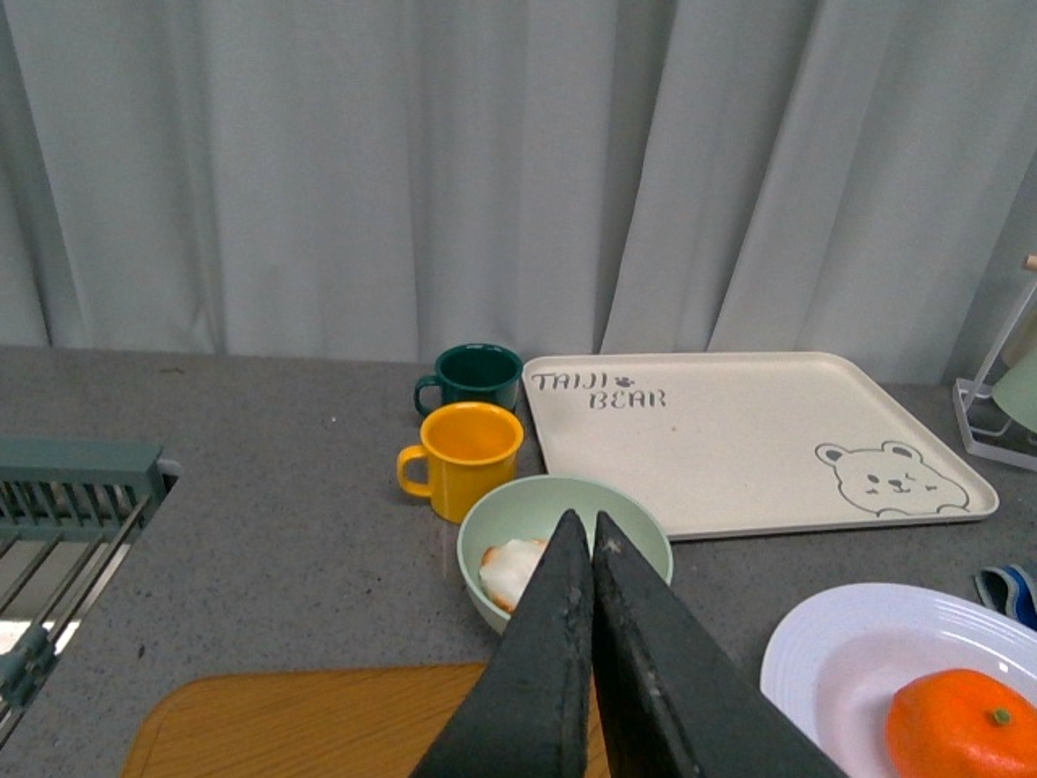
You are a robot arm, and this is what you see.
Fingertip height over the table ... 276mm
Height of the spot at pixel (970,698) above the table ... 62mm
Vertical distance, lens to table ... 344mm
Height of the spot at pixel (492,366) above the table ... 62mm
